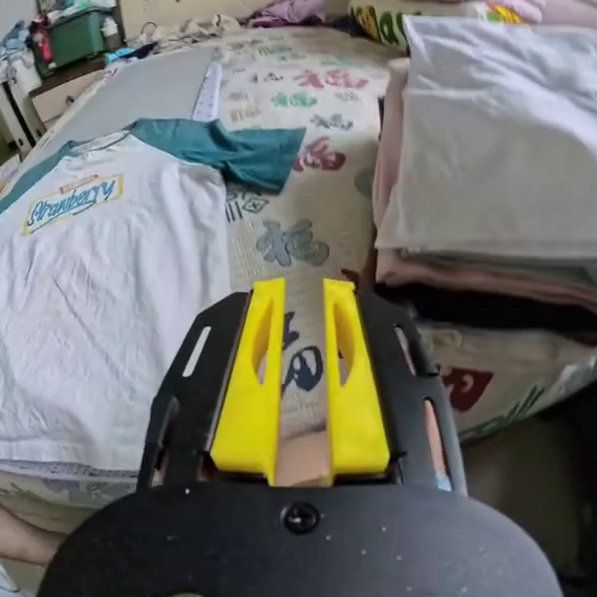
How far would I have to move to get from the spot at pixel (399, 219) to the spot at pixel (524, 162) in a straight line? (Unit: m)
About 0.146 m.
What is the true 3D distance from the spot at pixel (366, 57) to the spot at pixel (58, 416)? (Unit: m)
About 1.533 m.
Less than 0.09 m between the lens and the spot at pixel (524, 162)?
No.
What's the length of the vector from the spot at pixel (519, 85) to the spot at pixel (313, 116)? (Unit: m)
About 0.516 m.
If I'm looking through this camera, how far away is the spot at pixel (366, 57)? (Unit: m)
About 1.030 m.
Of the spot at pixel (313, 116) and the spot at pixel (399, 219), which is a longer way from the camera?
The spot at pixel (313, 116).
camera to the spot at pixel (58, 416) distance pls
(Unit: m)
About 0.270 m.
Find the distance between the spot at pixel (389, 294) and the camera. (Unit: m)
About 0.330 m.
